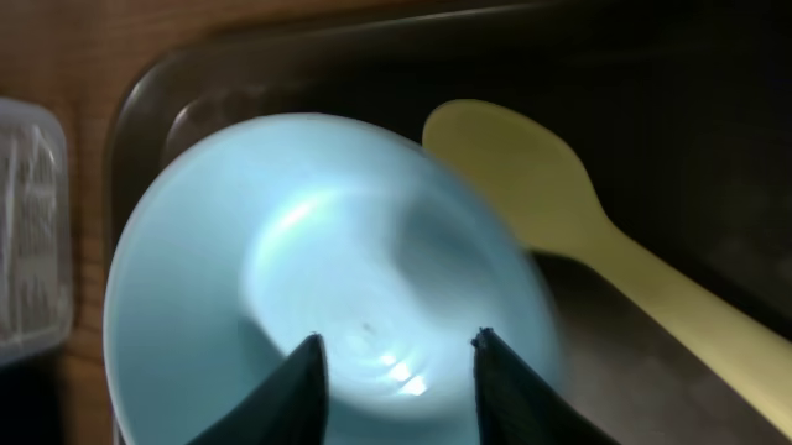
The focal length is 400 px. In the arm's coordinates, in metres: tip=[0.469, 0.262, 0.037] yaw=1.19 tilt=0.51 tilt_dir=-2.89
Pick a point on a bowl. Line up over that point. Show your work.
Bowl: at (303, 233)
Going straight down, the gripper lands at: (422, 333)
Error right in the image ≈ -0.040 m
Error up in the image ≈ 0.030 m
Image right, in the arm's axes = (cos(yaw), sin(yaw)) = (cos(1.19), sin(1.19)) = (0.372, 0.928)
Image up, in the arm's axes = (-sin(yaw), cos(yaw)) = (-0.928, 0.372)
Move = error right × image right + error up × image up = -0.040 × (0.372, 0.928) + 0.030 × (-0.928, 0.372) = (-0.043, -0.026) m
Target = tip + move = (0.469, 0.262) + (-0.043, -0.026) = (0.426, 0.236) m
Distance to move = √((-0.043)² + (-0.026)²) = 0.050 m
Lined up to begin with (within 0.02 m)? 0.050 ≥ 0.02, so no
